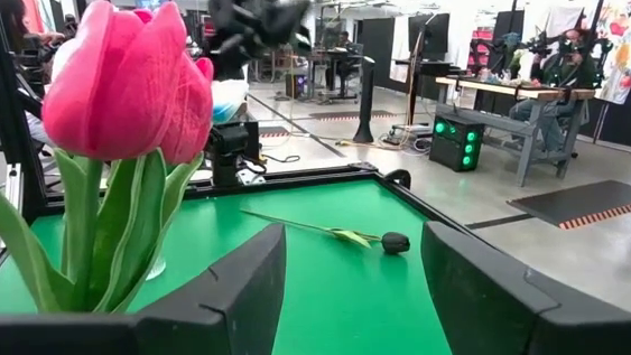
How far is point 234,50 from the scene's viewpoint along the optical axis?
64.0 centimetres

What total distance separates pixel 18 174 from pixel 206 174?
364mm

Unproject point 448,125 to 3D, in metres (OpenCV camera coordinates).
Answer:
(1.343, -0.520, 3.678)

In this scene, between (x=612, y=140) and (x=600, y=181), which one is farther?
(x=612, y=140)

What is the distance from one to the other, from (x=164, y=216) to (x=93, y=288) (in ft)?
0.129

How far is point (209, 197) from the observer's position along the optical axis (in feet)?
2.592

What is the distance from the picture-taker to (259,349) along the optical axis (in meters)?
0.077

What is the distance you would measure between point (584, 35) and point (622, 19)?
173.2cm

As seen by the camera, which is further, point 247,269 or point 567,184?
point 567,184

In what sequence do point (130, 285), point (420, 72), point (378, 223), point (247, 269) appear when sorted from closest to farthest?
point (247, 269) < point (130, 285) < point (378, 223) < point (420, 72)

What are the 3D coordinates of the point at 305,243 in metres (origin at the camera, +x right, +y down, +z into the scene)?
(-0.017, 0.113, 0.624)

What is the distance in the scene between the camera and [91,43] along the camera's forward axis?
0.290 feet

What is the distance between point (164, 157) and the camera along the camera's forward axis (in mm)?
131

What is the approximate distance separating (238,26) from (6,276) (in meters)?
0.499

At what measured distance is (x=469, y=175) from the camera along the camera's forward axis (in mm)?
3482

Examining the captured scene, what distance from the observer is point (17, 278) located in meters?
0.510

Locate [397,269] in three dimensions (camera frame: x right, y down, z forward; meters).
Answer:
(0.125, 0.141, 0.559)

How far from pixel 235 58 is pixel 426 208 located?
464 mm

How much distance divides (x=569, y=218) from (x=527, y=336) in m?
3.211

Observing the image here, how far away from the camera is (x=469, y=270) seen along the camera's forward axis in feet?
0.258

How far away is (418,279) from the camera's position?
1.758ft

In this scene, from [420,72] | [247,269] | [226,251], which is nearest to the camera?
[247,269]

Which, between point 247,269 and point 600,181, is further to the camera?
point 600,181
